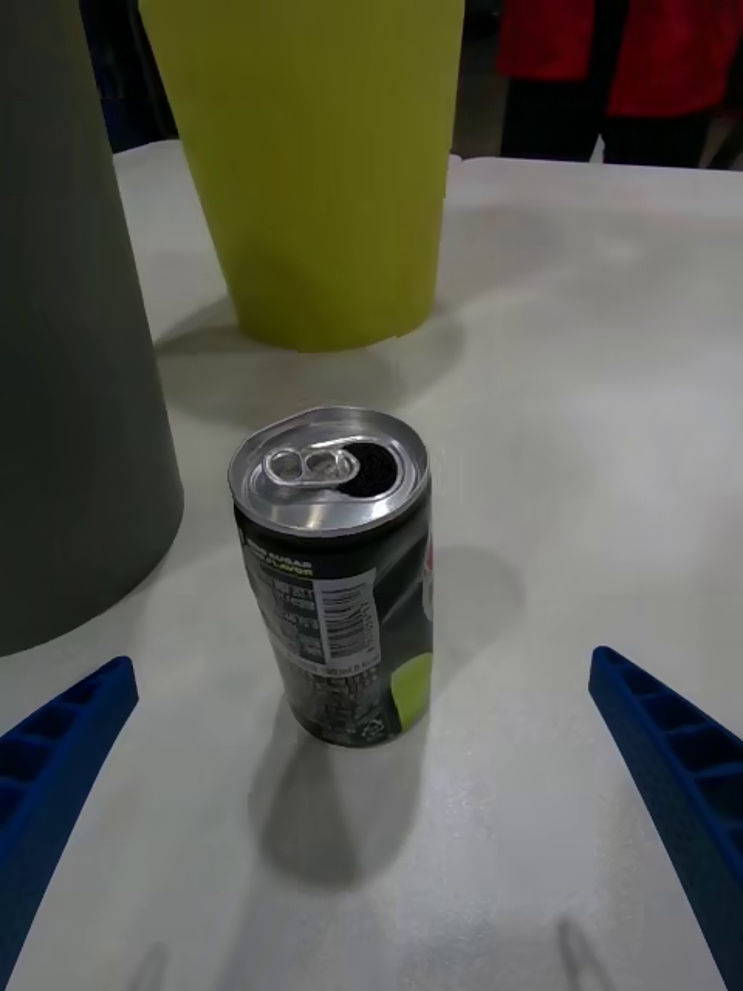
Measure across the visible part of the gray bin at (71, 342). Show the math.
True size ≈ 20.3 cm
Opposite edges: (92, 68), (92, 618)
Apparent size = 618 − 68 = 550 px
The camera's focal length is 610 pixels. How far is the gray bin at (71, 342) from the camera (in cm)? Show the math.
Depth = focal length × true size ÷ apparent size = 610 × 20.3 ÷ 550 = 22.5 cm
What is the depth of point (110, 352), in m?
0.225
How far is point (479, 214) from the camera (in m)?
0.638
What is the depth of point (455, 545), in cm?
27.6
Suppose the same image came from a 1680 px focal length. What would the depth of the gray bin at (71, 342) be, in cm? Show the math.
Depth = focal length × true size ÷ apparent size = 1680 × 20.3 ÷ 550 = 62.0 cm
